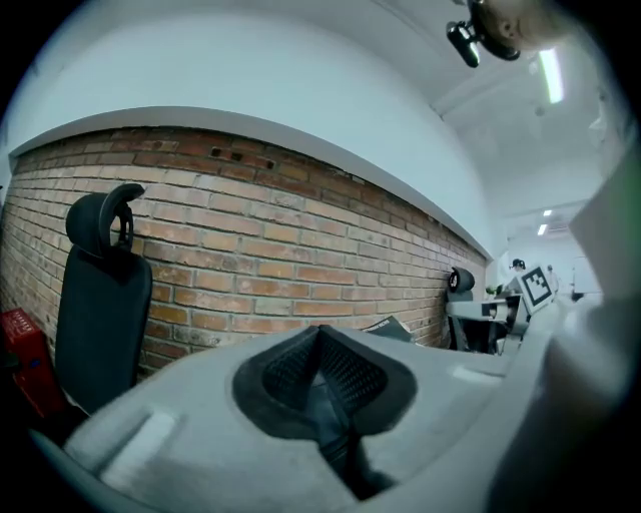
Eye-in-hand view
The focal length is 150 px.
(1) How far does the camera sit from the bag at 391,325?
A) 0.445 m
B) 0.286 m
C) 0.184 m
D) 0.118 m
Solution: B
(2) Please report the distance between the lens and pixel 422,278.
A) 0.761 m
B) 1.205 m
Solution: A
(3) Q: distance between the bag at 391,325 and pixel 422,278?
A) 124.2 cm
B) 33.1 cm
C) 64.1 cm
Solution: C
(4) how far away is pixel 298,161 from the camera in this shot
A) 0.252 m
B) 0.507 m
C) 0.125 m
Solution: B
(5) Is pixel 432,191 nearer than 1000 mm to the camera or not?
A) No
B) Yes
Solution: B
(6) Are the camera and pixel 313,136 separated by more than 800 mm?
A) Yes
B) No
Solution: B
